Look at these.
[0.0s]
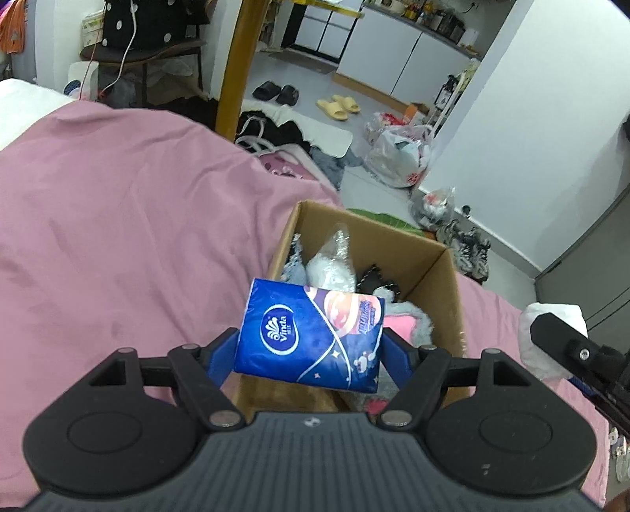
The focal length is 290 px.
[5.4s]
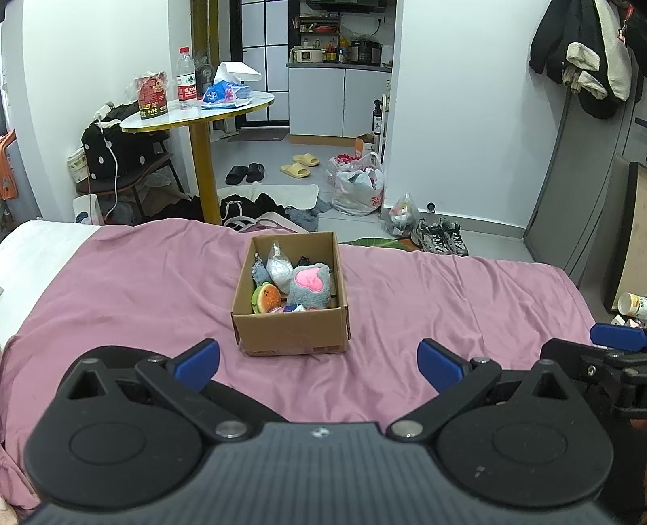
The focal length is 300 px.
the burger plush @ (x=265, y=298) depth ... 48.1 cm
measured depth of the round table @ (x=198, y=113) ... 73.5 cm
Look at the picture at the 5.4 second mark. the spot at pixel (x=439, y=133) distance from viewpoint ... 125.2 cm
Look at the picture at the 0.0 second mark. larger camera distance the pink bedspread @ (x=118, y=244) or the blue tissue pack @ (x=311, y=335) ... the pink bedspread
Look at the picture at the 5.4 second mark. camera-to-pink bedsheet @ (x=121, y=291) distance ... 52.5 cm
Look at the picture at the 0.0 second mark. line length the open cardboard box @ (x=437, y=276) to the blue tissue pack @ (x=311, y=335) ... 18.4 cm
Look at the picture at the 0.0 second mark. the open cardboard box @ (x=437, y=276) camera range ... 26.7 cm
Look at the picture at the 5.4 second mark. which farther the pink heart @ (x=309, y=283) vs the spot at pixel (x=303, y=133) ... the spot at pixel (x=303, y=133)
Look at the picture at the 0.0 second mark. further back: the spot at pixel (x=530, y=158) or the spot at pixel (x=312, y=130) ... the spot at pixel (x=312, y=130)
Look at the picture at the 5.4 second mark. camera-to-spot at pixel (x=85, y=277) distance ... 54.8 cm
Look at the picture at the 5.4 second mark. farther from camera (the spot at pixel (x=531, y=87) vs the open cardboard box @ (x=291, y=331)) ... the spot at pixel (x=531, y=87)
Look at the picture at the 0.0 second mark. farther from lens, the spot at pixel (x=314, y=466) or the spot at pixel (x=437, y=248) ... the spot at pixel (x=437, y=248)
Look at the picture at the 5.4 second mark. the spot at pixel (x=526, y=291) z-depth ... 52.5 cm
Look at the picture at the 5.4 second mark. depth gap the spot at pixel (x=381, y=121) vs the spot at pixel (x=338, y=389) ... 110.6 cm
